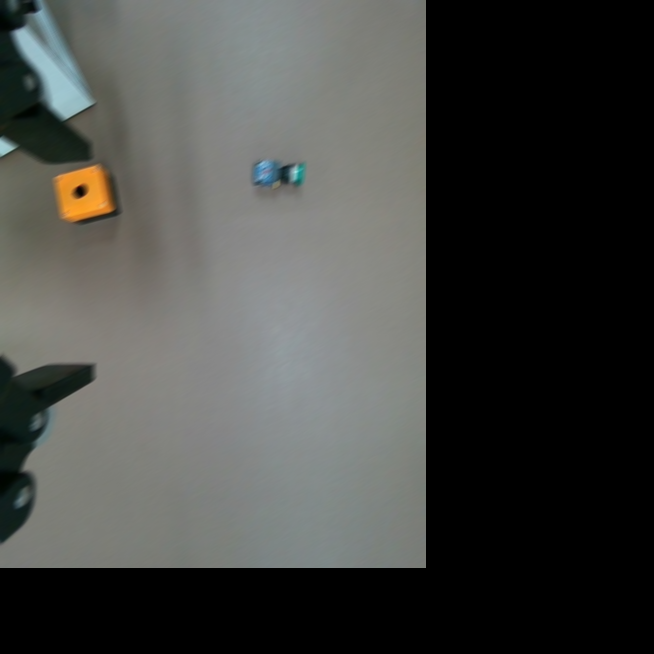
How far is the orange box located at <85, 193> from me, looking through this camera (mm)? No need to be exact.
About 569 millimetres
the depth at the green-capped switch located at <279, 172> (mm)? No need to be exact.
About 560 millimetres
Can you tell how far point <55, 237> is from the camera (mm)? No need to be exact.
About 637 millimetres
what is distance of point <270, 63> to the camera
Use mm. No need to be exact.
About 592 millimetres
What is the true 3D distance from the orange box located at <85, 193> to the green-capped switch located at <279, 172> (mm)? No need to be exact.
About 322 millimetres
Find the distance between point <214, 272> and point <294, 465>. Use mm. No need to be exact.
About 352 millimetres
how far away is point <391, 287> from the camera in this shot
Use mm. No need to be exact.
About 559 millimetres
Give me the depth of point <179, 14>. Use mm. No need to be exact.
About 612 millimetres
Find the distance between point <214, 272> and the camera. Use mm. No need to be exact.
About 598 millimetres
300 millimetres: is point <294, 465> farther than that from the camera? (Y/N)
Y
